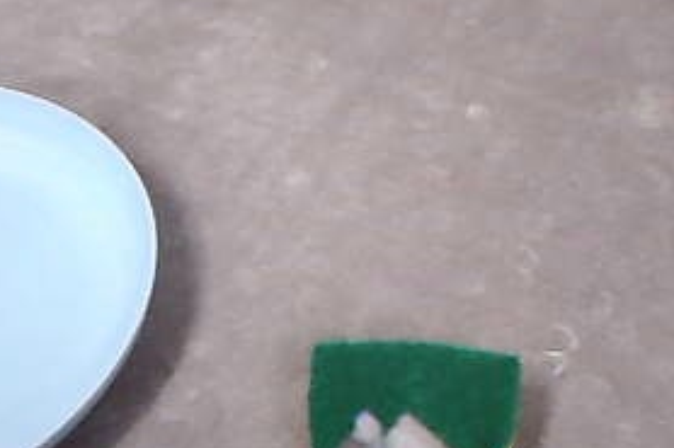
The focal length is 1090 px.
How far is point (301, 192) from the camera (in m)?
0.445
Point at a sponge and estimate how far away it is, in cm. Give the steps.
Position in the image: (457, 388)
Endpoints: (308, 394), (517, 420)
Span in pixels = sqrt((517 - 308)^2 + (420 - 394)^2) = 211 px
Real span: about 6.7 cm
Depth = focal length * real span / span in pixels = 1090 * 6.7 / 211 = 34.6 cm
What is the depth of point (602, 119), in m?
0.473
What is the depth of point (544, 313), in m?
0.406
